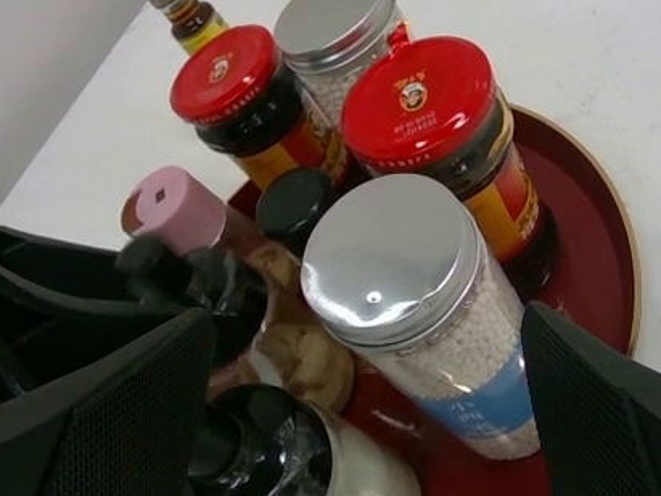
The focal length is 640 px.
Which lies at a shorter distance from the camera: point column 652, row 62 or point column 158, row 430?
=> point column 158, row 430
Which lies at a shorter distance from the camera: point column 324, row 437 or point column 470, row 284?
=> point column 470, row 284
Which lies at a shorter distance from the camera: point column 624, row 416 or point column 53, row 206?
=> point column 624, row 416
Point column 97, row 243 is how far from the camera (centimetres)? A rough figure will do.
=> 57
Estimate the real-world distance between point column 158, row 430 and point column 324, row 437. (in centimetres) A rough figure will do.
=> 13
